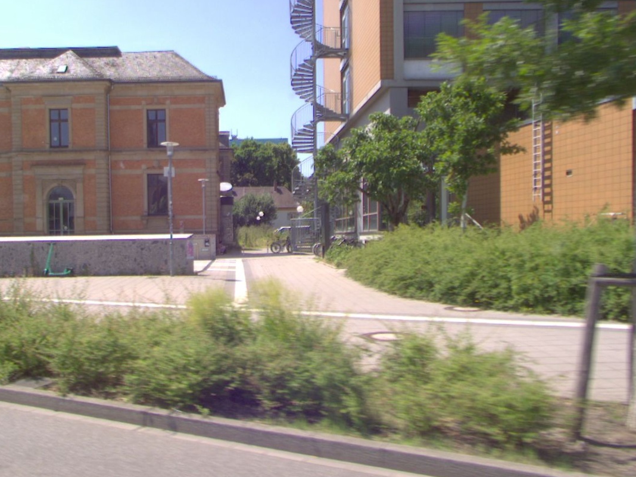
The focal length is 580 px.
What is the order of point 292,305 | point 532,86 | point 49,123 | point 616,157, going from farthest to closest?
point 49,123 → point 616,157 → point 292,305 → point 532,86

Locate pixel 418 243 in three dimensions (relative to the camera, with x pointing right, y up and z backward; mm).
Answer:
(2346, -127, -14543)

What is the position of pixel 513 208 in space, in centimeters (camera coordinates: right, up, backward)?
(746, 110, -2401)

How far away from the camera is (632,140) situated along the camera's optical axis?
18.1 metres

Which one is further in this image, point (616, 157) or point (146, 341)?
point (616, 157)

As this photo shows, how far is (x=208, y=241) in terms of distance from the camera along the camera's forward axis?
30.5 meters

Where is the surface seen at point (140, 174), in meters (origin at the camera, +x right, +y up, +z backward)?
(-11.58, 4.00, -36.93)

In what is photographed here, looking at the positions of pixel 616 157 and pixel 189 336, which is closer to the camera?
pixel 189 336

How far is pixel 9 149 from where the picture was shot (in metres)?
35.9

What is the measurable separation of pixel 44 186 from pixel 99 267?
64.7 feet

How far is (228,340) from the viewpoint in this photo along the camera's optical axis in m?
5.32

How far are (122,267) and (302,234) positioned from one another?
18.5 metres

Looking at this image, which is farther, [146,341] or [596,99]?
[146,341]

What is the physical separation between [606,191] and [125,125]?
92.4 feet

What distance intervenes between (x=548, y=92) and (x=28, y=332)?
18.2ft

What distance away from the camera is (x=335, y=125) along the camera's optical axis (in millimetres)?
39030

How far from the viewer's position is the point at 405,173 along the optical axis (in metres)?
22.1

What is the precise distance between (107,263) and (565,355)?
50.4 ft

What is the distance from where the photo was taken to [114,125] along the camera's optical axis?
3672 cm

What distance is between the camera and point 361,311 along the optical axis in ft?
35.4

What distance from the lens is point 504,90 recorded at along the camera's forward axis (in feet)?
15.8

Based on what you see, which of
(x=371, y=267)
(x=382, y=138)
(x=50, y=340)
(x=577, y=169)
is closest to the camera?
(x=50, y=340)

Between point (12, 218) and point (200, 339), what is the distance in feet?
117
